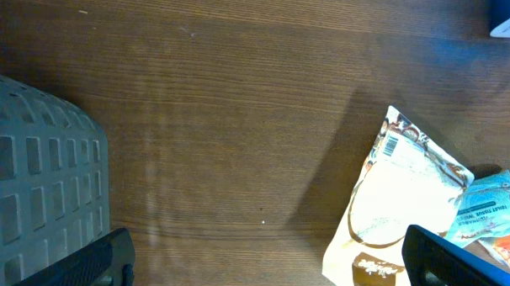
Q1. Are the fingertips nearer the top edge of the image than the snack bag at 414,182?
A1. No.

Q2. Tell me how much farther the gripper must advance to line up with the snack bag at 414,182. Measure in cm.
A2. 19.4 cm.

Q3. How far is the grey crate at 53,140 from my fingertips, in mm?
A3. 211 mm.

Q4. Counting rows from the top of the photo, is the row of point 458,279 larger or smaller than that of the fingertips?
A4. Larger.

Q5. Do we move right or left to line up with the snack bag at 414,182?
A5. Right.

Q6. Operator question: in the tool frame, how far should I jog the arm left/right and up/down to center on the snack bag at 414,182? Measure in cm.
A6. 16.7 cm right / 10.5 cm down.

